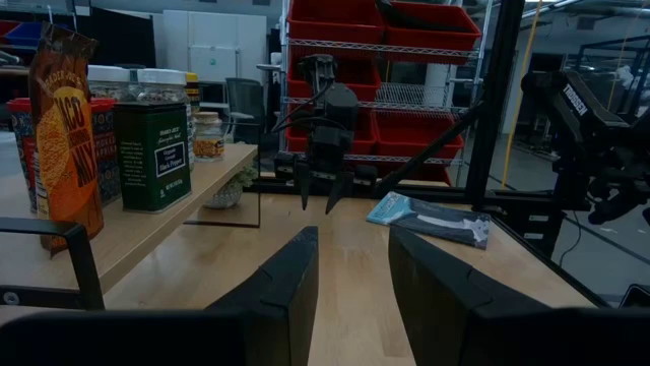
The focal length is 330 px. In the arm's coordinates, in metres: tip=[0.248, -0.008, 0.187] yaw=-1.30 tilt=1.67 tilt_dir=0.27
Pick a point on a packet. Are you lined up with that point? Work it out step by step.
Packet: at (68, 202)
Where the gripper would land if lowered vertically: below the picture
Offset right in the picture ≈ -0.160 m
Offset up in the picture ≈ 0.079 m
Picture right, in the arm's axes = (cos(yaw), sin(yaw)) = (cos(-1.30), sin(-1.30)) = (0.267, -0.964)
Picture up, in the arm's axes = (-sin(yaw), cos(yaw)) = (0.964, 0.267)
Move = offset right × picture right + offset up × picture up = -0.160 × (0.267, -0.964) + 0.079 × (0.964, 0.267) = (0.033, 0.175) m
New position = tip + move = (0.248, -0.008) + (0.033, 0.175) = (0.281, 0.167) m
Length of the move = √(0.033² + 0.175²) = 0.178 m
Lined up (within 0.02 m)? 0.178 ≥ 0.02, so no
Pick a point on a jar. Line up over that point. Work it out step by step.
Jar: at (208, 140)
Where the gripper would land if lowered vertically: below the picture
Offset right in the picture ≈ -0.156 m
Offset up in the picture ≈ 0.304 m
Picture right, in the arm's axes = (cos(yaw), sin(yaw)) = (cos(-1.30), sin(-1.30)) = (0.267, -0.964)
Picture up, in the arm's axes = (-sin(yaw), cos(yaw)) = (0.964, 0.267)
Move = offset right × picture right + offset up × picture up = -0.156 × (0.267, -0.964) + 0.304 × (0.964, 0.267) = (0.251, 0.232) m
New position = tip + move = (0.248, -0.008) + (0.251, 0.232) = (0.499, 0.224) m
Length of the move = √(0.251² + 0.232²) = 0.342 m
Lined up already (within 0.02 m)? 0.342 ≥ 0.02, so no
